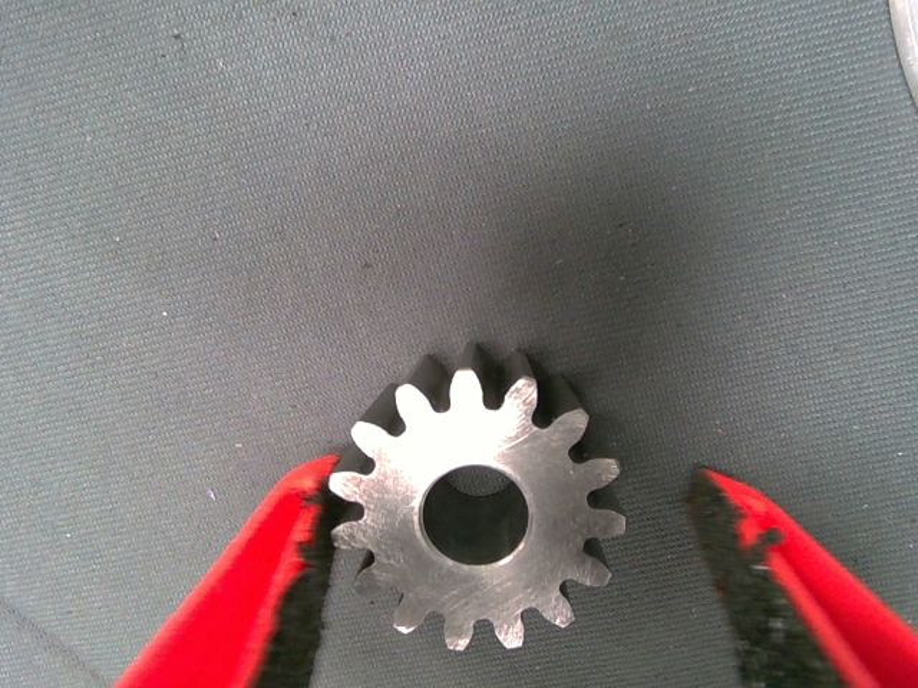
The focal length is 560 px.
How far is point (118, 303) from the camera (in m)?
0.10
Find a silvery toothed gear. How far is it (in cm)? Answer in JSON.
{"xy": [466, 558], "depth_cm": 8.0}
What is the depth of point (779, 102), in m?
0.09
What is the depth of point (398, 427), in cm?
7.9
